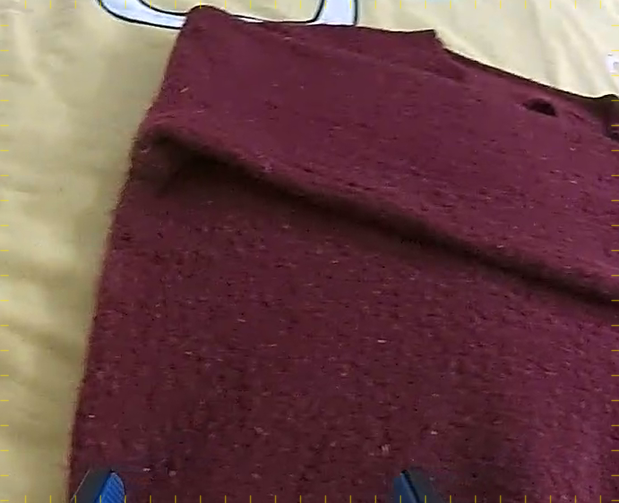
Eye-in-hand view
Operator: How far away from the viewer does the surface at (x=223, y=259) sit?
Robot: 0.259 m or so.
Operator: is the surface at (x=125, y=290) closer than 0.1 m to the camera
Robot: No
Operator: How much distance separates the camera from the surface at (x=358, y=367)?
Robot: Approximately 0.236 m.
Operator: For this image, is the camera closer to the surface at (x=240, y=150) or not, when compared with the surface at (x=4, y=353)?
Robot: No
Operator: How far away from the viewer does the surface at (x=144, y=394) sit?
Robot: It's about 0.211 m away.
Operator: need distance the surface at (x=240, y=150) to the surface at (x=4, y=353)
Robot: About 0.155 m apart.
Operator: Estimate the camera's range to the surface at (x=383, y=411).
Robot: About 0.226 m.
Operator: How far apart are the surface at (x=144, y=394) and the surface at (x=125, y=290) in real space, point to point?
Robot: I get 0.051 m.
